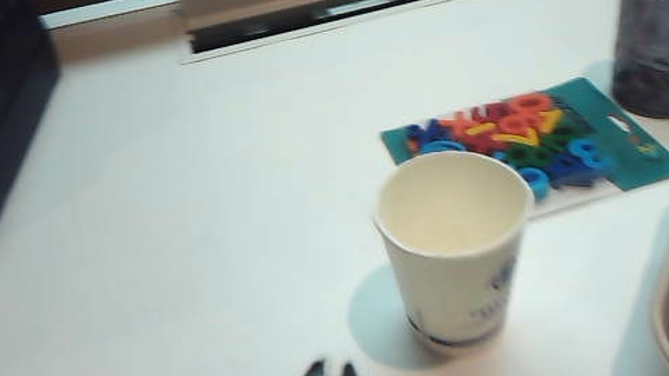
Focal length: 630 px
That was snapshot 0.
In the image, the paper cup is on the right.
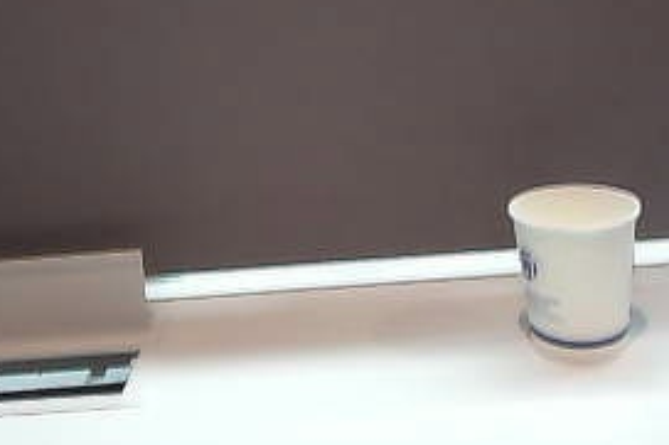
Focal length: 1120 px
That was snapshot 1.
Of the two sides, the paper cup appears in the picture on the right.
